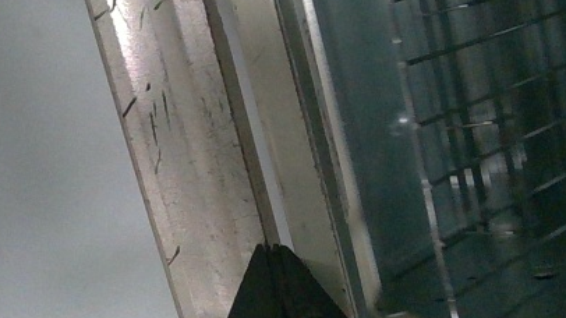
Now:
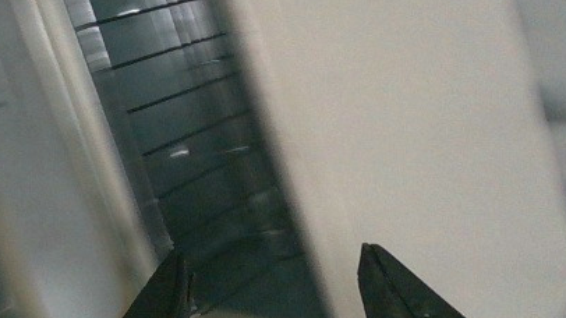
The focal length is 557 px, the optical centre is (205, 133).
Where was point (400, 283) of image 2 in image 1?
on the gripper
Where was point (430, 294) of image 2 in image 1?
on the gripper
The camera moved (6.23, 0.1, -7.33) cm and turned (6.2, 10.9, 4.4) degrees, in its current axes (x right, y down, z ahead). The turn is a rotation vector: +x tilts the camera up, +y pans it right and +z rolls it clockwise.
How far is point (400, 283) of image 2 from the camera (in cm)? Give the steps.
Same point in image 1: it moves with the camera, so can't triangulate
Depth by eye ≈ 8.5 cm
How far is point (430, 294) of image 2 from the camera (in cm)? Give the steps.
Same point in image 1: it moves with the camera, so can't triangulate
Depth by eye ≈ 8.3 cm
